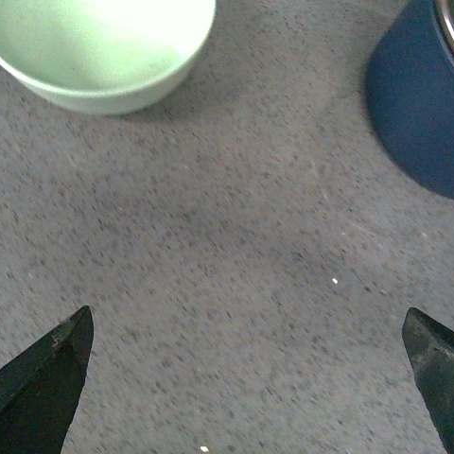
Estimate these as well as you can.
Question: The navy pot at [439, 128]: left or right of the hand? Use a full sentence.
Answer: For alignment with the navy pot at [439, 128], the direction of travel is right.

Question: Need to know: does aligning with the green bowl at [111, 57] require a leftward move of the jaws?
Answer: Yep

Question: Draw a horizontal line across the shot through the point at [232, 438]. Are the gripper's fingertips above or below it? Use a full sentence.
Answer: In the shot, the gripper's fingertips are above the point at [232, 438].

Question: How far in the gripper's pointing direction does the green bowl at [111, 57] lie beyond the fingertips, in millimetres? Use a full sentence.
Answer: To be level with the green bowl at [111, 57], the gripper must still advance 214 millimetres.

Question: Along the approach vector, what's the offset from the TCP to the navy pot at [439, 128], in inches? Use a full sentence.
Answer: The fingertips would come level with the navy pot at [439, 128] after a forward move of 5.7 inches.

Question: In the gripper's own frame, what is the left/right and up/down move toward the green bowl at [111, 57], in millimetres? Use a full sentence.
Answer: To center the green bowl at [111, 57] on the tool axis, the gripper moves 78 millimetres left and 44 millimetres up.

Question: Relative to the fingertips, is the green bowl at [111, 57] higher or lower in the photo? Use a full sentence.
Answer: In the photo, the green bowl at [111, 57] appears higher than the fingertips.

